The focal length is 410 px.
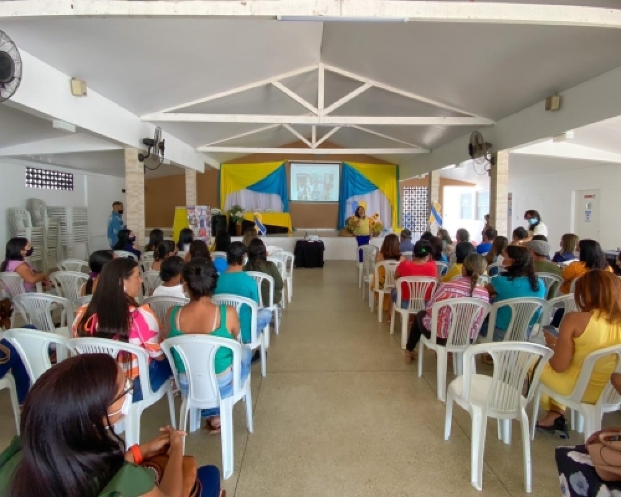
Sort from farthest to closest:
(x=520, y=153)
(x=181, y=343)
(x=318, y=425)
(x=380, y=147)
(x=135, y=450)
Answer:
(x=380, y=147) > (x=520, y=153) > (x=318, y=425) > (x=181, y=343) > (x=135, y=450)

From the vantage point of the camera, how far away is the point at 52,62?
3.94 meters

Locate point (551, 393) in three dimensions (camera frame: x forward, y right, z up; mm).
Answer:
(2043, 1215, -730)

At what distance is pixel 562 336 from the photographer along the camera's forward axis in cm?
195

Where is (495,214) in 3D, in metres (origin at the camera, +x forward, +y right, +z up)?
(6.36, 2.91, 0.54)

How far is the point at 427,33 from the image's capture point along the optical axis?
4.39 meters

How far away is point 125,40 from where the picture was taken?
3.92 meters

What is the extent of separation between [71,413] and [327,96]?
27.3 feet

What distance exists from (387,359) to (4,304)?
2.97 m

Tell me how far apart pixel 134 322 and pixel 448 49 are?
4.44m

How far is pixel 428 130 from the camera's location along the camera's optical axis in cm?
830

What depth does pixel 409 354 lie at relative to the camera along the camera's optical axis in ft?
11.0

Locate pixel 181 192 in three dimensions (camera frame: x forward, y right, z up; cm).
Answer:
(1275, -405, 177)

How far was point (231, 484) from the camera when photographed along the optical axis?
6.30ft

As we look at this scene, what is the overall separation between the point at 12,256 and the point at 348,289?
4.32 metres

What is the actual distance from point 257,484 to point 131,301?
41.9 inches

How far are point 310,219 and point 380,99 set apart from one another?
6.06 meters

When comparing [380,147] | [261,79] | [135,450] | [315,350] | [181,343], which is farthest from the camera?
[380,147]

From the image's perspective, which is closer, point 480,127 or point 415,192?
point 480,127

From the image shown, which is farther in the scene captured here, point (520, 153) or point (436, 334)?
point (520, 153)

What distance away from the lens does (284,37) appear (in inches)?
203

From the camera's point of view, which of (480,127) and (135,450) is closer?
(135,450)

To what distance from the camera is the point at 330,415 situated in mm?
2539
